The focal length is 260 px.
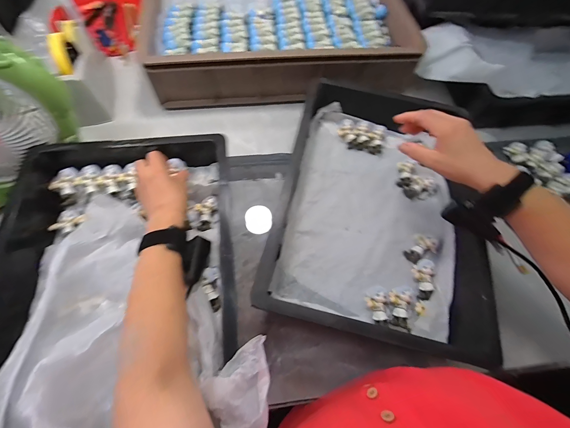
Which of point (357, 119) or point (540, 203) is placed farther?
point (357, 119)

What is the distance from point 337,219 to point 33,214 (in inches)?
19.47

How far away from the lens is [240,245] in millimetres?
446

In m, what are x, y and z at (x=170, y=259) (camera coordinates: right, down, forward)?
(-0.139, 0.054, 0.319)

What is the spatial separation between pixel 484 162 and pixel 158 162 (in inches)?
16.87

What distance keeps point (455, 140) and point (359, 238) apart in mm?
202

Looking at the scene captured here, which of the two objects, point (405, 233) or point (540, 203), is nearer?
point (540, 203)

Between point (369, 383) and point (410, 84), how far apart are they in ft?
2.034

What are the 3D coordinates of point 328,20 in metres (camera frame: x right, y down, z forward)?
(0.100, -0.445, 0.602)

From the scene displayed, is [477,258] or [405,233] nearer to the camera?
[477,258]

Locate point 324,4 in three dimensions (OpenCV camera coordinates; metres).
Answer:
(0.094, -0.503, 0.629)

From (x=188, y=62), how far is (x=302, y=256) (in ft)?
1.400

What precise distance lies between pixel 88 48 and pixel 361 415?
2.491 ft

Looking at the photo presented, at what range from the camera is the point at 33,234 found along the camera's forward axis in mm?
394

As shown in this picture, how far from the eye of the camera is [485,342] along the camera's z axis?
1.058 feet

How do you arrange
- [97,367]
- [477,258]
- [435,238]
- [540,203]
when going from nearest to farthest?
1. [540,203]
2. [97,367]
3. [477,258]
4. [435,238]

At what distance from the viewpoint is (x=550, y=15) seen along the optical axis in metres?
0.533

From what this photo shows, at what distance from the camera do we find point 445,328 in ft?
1.227

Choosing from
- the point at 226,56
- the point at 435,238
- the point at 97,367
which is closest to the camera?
the point at 97,367

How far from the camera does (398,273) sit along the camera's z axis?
43.4 cm

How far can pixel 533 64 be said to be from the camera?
0.602 meters

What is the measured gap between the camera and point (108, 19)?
64.8 cm

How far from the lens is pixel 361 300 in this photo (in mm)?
410
